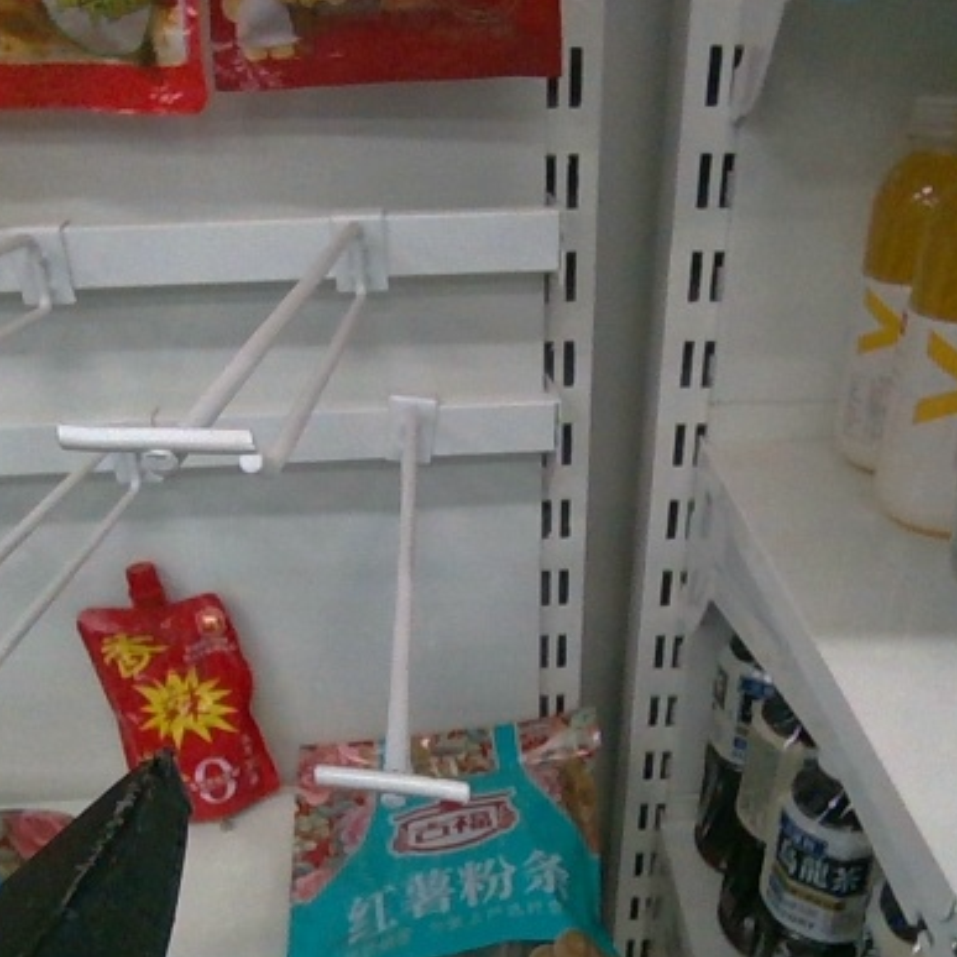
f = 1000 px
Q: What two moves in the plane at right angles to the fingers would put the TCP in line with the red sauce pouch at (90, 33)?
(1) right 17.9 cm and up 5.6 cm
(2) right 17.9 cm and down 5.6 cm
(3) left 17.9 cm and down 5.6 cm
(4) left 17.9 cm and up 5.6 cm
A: (4) left 17.9 cm and up 5.6 cm
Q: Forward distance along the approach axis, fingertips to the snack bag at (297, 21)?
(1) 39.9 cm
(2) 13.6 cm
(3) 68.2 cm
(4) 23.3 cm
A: (1) 39.9 cm
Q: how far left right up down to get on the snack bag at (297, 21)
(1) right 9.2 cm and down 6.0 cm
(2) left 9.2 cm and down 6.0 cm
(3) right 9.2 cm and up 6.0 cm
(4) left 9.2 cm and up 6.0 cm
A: (4) left 9.2 cm and up 6.0 cm
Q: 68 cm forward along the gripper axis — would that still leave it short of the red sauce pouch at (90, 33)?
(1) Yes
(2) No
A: (2) No
